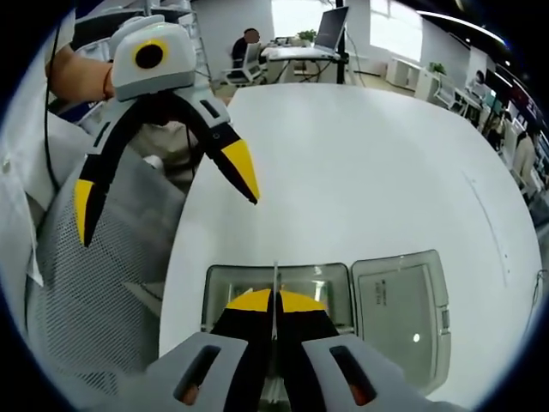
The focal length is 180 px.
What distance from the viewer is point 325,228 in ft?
0.666

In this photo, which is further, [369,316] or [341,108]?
[341,108]

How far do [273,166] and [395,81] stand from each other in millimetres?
4631

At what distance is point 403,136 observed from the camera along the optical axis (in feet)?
1.011

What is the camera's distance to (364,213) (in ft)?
0.686

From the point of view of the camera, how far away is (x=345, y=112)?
1.210ft

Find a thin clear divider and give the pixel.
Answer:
(275, 277)

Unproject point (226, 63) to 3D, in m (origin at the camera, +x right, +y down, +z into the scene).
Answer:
(-0.912, -2.753, 2.506)

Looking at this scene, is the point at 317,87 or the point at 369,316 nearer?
the point at 369,316

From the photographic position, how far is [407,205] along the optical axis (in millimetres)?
208

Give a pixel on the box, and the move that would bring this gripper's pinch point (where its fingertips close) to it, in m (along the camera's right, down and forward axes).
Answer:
(224,281), offset (-0.047, -0.002, 0.016)

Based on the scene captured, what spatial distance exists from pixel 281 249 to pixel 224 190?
122mm

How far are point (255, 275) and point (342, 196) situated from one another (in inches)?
6.04

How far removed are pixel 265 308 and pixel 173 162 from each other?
0.921 meters

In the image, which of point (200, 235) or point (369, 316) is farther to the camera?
point (200, 235)

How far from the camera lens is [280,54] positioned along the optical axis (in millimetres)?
499

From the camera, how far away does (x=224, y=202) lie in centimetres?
23.8

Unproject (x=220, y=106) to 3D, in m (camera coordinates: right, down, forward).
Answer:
(-0.048, -0.090, 0.134)

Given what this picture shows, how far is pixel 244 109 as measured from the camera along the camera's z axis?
16.17 inches
